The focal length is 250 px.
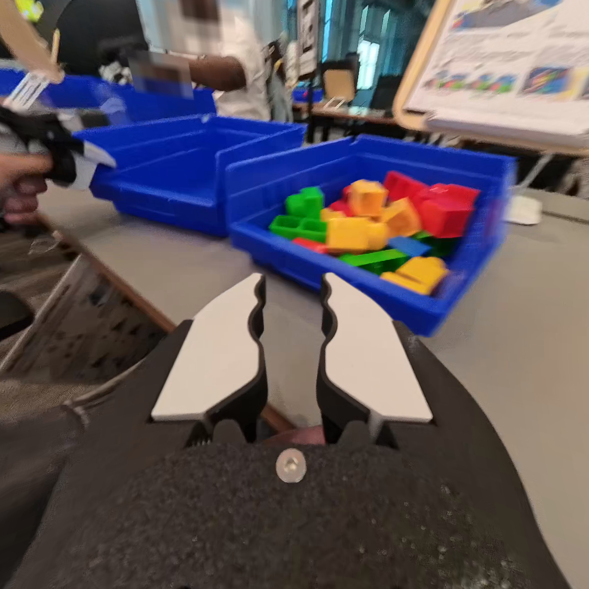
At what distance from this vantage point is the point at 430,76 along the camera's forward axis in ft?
1.322

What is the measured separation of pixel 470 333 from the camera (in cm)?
21.9

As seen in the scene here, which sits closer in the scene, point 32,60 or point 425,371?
point 425,371

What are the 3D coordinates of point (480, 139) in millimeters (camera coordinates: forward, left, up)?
(376, -283, 236)

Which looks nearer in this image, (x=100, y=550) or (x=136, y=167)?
(x=100, y=550)

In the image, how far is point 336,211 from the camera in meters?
0.334

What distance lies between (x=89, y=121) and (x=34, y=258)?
1491mm

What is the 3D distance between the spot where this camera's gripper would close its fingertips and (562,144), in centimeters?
43.9

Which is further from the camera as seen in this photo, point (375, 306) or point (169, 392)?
point (375, 306)

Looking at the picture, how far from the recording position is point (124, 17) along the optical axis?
107.92 inches

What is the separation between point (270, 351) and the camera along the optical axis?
0.194 metres

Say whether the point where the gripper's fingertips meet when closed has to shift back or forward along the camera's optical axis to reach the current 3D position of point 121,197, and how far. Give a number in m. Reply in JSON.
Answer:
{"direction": "forward", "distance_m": 0.183}

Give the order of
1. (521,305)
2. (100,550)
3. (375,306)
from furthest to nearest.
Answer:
1. (521,305)
2. (375,306)
3. (100,550)

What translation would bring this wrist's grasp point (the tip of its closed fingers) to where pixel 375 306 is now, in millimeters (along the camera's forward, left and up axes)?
(-43, -34, -15)

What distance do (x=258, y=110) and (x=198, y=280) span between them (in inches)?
52.29

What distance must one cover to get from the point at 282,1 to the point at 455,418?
7235 millimetres

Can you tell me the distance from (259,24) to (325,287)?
6839 millimetres

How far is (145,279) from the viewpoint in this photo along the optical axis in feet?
0.836

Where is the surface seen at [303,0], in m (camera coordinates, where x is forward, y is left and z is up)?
(1.020, -0.036, 1.214)

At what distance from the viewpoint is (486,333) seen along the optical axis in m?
0.221

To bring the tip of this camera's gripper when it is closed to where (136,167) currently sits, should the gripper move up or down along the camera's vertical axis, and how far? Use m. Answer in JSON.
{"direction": "up", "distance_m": 0.184}

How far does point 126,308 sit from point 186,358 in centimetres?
63.7

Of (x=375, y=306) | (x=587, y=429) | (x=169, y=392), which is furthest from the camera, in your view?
(x=587, y=429)

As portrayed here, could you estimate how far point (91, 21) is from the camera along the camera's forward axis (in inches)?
101.35

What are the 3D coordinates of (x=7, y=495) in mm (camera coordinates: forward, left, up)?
(157, 183, -128)

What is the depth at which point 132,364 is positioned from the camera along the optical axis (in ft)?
2.127

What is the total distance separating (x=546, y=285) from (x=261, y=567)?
382 millimetres
